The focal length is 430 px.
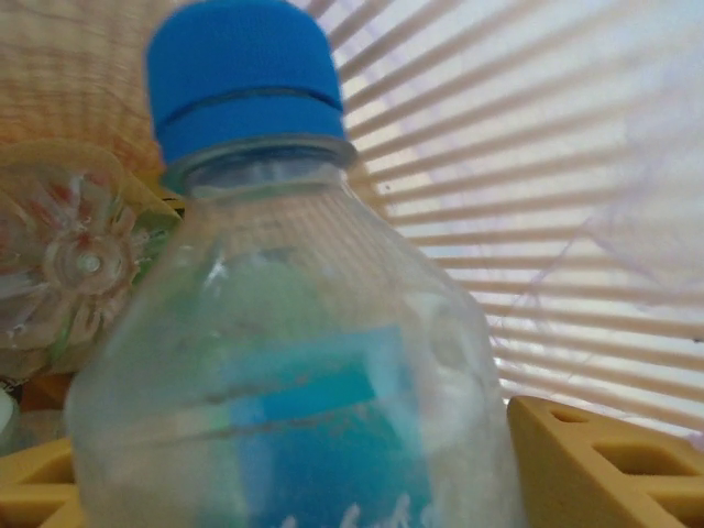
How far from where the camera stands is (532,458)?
81 mm

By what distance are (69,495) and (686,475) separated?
0.284 feet

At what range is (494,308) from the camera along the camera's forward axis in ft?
1.400

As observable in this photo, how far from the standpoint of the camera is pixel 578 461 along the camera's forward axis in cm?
6.5

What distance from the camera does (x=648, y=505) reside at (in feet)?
0.176

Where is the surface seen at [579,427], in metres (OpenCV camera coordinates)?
(0.041, 0.029, 0.074)

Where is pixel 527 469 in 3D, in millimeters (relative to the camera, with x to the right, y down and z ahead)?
(35, 41, 84)

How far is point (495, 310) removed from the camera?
427 mm

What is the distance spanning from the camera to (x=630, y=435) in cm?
7.1

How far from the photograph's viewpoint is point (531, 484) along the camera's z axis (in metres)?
0.082

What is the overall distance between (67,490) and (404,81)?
35.2 centimetres

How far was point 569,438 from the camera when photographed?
71 mm

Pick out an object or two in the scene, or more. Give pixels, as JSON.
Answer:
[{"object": "clear bottle", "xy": [298, 364]}]

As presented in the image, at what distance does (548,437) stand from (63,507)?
0.246 feet
